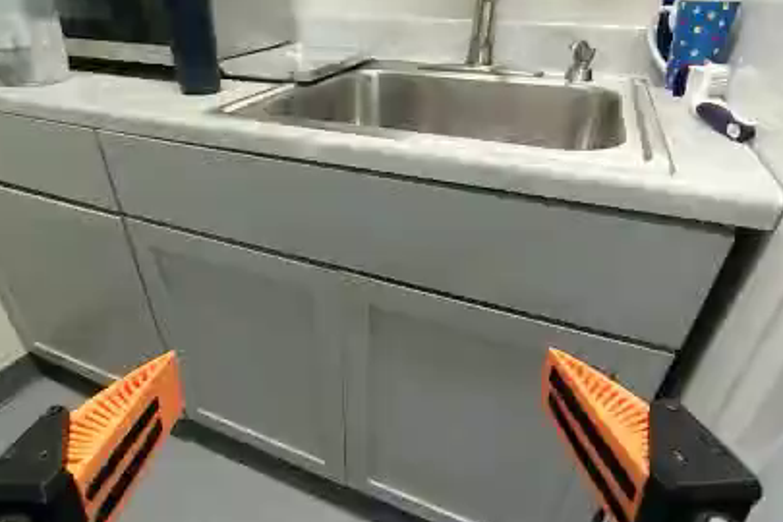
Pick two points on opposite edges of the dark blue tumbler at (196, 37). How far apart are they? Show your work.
Real size: about 7.6 cm
Edges: (170, 41), (216, 35)
Apparent size = sqrt((216 - 170)^2 + (41 - 35)^2) = 46 px
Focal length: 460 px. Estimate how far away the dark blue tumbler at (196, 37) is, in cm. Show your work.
Depth = focal length * real size / apparent size = 460 * 7.6 / 46 = 76.0 cm
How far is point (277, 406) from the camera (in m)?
0.926
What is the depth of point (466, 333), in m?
0.653
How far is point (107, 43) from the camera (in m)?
0.928
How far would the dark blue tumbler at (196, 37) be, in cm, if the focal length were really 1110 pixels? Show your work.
Depth = focal length * real size / apparent size = 1110 * 7.6 / 46 = 183.4 cm
